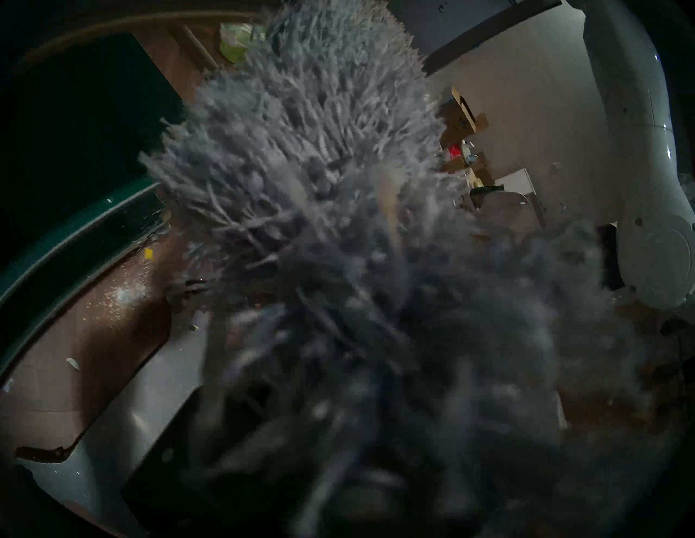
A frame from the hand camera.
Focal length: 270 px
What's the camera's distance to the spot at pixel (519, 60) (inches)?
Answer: 91.3 in.
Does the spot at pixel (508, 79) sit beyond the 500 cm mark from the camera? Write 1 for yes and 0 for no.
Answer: 0
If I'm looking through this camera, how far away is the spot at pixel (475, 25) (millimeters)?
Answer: 2494 mm.
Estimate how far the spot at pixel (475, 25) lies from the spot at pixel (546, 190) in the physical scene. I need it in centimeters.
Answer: 217.3 cm.
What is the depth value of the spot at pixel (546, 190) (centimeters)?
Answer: 293.5 cm.
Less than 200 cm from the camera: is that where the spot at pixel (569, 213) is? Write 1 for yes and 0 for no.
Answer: 0
